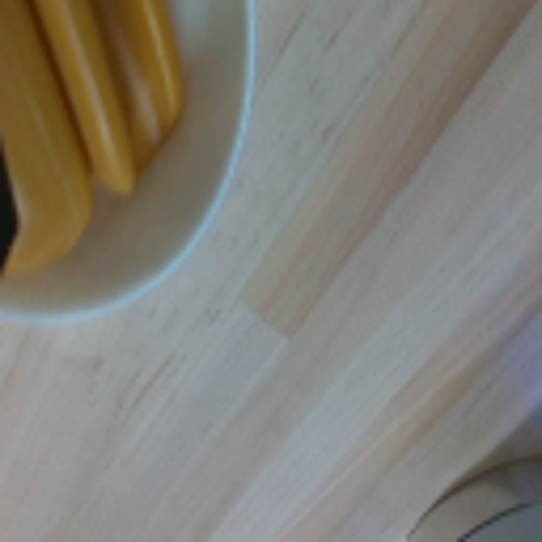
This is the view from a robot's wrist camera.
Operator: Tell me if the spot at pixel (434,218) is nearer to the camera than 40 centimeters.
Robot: Yep.
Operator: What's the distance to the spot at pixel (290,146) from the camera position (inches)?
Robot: 7.5 inches.
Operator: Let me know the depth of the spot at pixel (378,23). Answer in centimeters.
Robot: 17.4 centimeters.
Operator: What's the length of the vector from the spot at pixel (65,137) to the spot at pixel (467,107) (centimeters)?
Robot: 13.6 centimeters.
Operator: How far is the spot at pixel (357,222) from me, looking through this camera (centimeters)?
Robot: 20.7 centimeters.
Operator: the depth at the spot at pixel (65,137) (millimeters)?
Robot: 144 millimeters.
